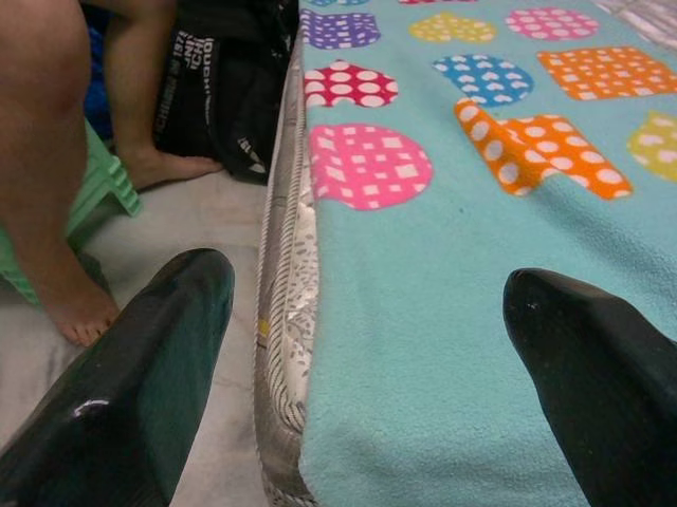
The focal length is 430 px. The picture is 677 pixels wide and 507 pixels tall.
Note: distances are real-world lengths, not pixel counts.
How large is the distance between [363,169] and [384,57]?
9.85 inches

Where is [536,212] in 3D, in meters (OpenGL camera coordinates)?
(0.155, 0.033, -0.338)

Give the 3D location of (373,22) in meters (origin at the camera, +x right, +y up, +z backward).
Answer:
(0.049, 0.350, -0.643)

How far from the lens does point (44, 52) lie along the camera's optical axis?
412 millimetres

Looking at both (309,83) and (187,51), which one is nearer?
(309,83)

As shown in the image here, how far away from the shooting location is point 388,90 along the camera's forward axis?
0.491m

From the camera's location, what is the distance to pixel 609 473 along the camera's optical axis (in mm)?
66

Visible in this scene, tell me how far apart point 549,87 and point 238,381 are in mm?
609

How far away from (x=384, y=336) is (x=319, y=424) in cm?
6.4

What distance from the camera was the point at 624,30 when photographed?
601 mm

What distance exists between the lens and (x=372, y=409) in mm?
235

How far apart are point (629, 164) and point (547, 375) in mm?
385

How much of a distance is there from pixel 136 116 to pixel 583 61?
0.786 metres

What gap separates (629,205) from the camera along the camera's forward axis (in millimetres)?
342

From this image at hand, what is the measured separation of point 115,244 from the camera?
0.898m

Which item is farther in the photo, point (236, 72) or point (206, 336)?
point (236, 72)

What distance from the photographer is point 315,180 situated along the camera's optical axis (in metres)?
0.375

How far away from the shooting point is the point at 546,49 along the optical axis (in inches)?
22.28

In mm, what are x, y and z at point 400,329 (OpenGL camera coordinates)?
(37, -47, -267)

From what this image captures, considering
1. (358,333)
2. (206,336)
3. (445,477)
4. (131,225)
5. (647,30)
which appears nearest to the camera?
(206,336)

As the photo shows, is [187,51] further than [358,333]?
Yes

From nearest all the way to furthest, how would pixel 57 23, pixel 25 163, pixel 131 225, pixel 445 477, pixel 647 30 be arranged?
pixel 445 477, pixel 57 23, pixel 25 163, pixel 647 30, pixel 131 225

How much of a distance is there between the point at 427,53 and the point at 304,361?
47.0cm
